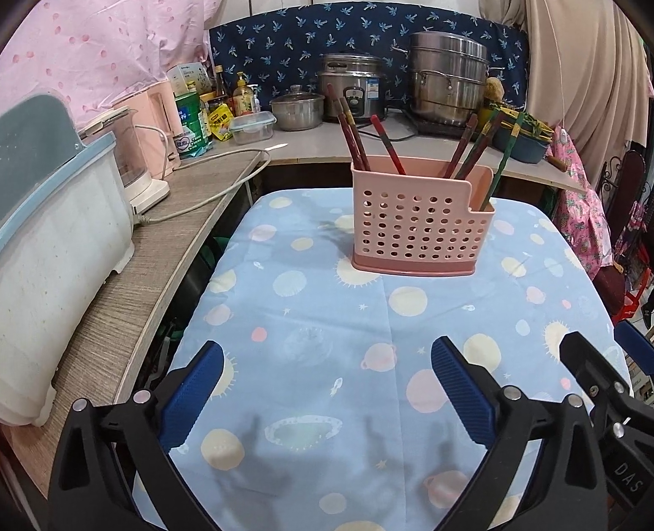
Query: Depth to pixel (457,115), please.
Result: 66.1 centimetres.
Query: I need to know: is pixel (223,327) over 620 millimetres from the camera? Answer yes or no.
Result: No.
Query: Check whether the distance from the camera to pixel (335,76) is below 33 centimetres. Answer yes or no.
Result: No.
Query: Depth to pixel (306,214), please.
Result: 47.4 centimetres.
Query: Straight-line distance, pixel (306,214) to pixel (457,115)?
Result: 63.4 centimetres.
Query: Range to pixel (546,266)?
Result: 33.5 centimetres.
